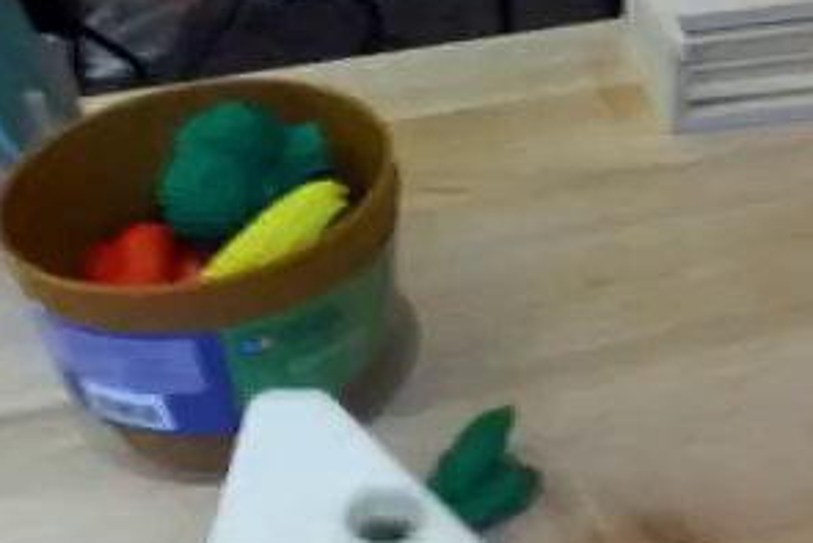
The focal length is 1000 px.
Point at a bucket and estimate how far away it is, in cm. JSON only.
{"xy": [197, 290], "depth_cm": 30.7}
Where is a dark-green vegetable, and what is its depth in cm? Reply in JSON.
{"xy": [480, 467], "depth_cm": 34.1}
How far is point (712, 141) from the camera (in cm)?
54.3
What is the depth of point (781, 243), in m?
0.471
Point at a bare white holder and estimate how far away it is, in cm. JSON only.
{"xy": [808, 37], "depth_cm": 54.9}
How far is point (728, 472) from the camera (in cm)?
36.6
